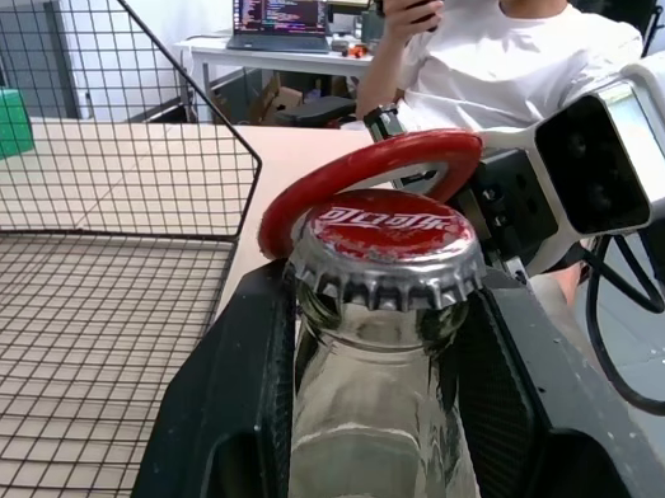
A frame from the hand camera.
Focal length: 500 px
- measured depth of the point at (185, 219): 18 inches.
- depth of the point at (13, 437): 10 inches.
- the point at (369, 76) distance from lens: 34 inches.
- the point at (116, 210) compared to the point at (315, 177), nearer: The point at (315, 177).
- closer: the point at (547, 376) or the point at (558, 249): The point at (547, 376).
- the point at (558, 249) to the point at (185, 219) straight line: 14 inches.
